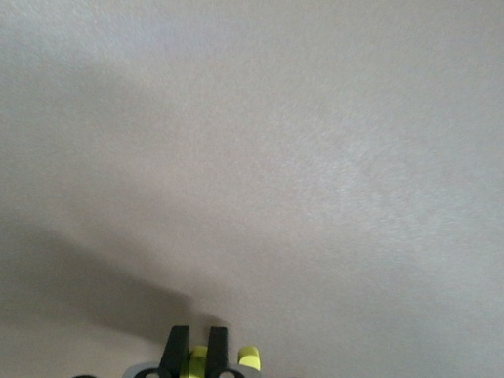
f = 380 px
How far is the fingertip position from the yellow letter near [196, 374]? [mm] 15 mm
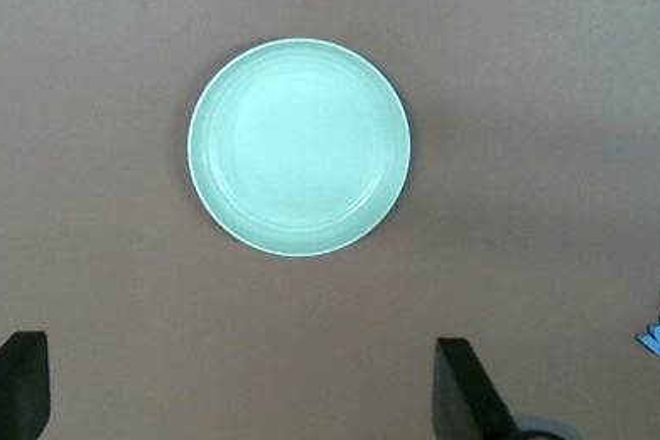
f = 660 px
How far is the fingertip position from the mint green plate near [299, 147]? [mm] 449 mm
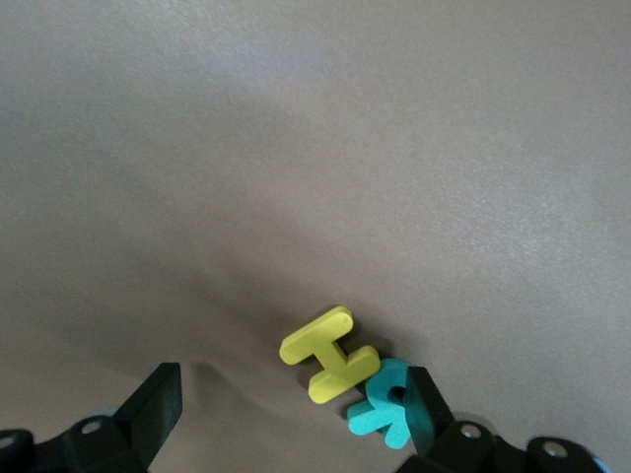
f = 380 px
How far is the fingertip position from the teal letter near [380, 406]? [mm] 37 mm
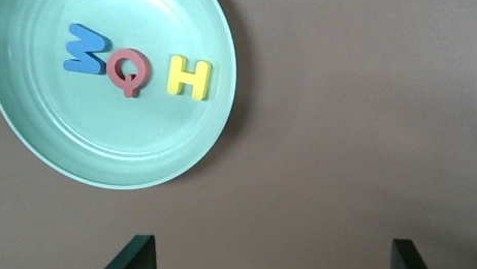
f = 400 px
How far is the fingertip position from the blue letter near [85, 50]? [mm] 247 mm
